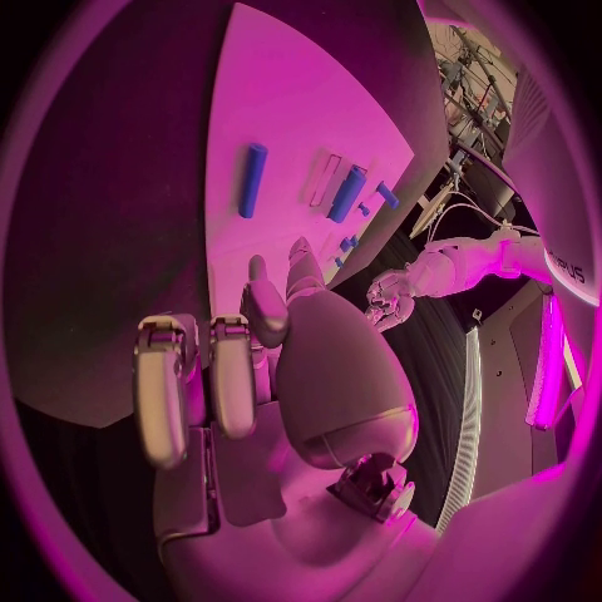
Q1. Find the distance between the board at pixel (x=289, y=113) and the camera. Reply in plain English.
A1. I'd estimate 10.3 cm.

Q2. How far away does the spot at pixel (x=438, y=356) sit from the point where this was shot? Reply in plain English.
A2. 131.9 cm or so.

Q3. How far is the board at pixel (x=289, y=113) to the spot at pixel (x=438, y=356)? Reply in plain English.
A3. roughly 197.8 cm

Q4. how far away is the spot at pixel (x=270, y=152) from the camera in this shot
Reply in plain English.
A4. 12.0 cm from the camera.

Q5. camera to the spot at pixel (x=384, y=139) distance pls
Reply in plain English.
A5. About 18.3 cm.

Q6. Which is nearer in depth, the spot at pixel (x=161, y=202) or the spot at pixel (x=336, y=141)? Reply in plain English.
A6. Looks like the spot at pixel (x=161, y=202).

